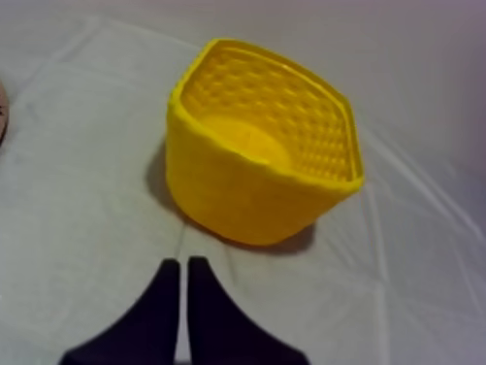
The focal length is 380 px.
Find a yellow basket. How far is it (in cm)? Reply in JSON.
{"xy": [264, 164], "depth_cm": 26.7}
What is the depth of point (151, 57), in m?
0.536
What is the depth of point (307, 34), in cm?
58.1
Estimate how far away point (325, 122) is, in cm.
42.7
